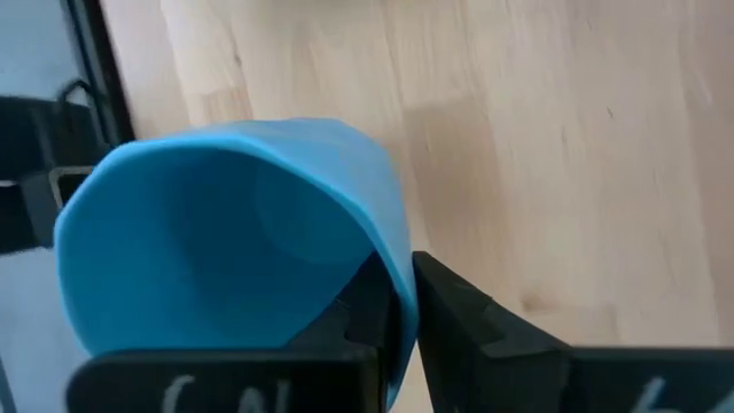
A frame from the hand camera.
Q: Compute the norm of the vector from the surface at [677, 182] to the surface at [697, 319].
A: Close to 7.4 centimetres.
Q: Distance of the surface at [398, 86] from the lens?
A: 21.5 centimetres.
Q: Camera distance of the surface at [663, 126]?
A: Somewhere near 18.8 centimetres.
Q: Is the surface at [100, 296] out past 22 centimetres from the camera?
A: Nope.
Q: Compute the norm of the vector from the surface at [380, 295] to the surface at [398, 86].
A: Roughly 16.6 centimetres.
